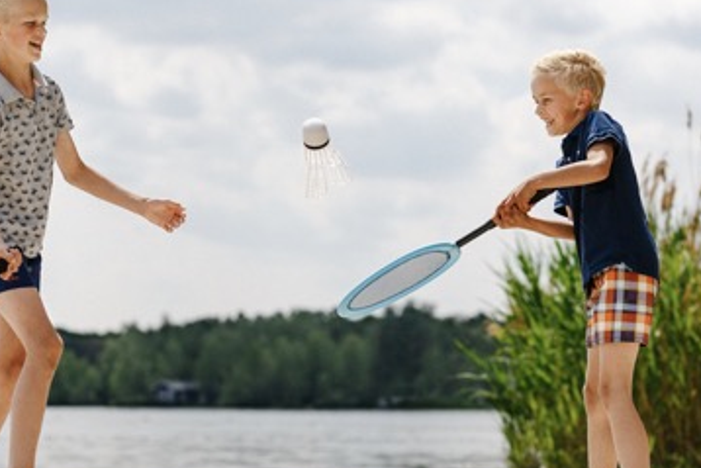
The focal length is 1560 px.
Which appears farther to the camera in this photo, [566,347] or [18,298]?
[566,347]

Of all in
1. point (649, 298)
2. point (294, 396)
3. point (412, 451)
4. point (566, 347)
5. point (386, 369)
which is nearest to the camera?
point (649, 298)

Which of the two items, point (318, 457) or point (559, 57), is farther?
point (318, 457)

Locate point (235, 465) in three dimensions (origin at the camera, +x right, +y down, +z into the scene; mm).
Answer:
(-1319, 2660, 17942)

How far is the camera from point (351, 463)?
19568 mm

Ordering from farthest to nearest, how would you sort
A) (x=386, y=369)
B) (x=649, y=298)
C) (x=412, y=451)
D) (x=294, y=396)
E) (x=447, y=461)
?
(x=294, y=396)
(x=386, y=369)
(x=412, y=451)
(x=447, y=461)
(x=649, y=298)

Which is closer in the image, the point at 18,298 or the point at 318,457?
the point at 18,298

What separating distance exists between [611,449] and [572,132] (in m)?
1.13

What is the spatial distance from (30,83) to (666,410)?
17.4ft

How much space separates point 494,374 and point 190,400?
63.1m

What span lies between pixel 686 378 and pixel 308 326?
168 feet

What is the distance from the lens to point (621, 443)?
528cm

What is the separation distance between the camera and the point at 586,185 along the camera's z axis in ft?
17.5

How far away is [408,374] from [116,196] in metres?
36.6

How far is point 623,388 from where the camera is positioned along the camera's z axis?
208 inches

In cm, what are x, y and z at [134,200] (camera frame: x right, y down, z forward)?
(-82, -13, 587)

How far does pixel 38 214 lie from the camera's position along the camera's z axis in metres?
5.56

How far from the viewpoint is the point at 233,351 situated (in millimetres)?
67693

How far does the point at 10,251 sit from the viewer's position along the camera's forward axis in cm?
521

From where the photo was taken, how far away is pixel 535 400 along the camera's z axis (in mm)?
9965

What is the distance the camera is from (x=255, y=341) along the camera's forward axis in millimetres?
66975

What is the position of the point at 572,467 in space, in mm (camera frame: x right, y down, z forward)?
(1359, 1426, 9613)

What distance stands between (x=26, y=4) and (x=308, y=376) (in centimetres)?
5844
